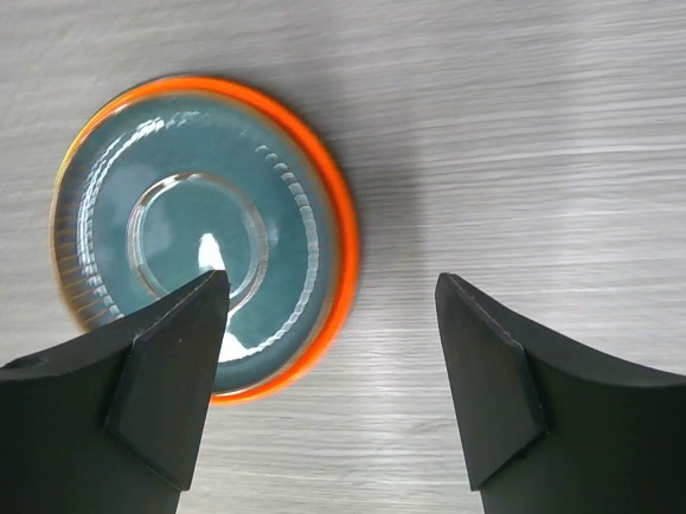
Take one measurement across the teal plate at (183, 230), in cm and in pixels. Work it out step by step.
Physical span ≈ 15.5 cm
Edges: (66, 152), (351, 308)
Span in pixels = √((351 − 66)² + (308 − 152)²) = 325 px
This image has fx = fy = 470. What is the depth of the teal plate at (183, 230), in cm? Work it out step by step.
Distance = focal length × physical span ÷ span in pixels = 470 × 15.5 ÷ 325 = 22.4 cm
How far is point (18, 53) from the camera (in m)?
0.24
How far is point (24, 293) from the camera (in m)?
0.27
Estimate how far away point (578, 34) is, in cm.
19.9
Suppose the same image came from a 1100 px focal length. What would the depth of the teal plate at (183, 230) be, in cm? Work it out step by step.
Distance = focal length × physical span ÷ span in pixels = 1100 × 15.5 ÷ 325 = 52.5 cm
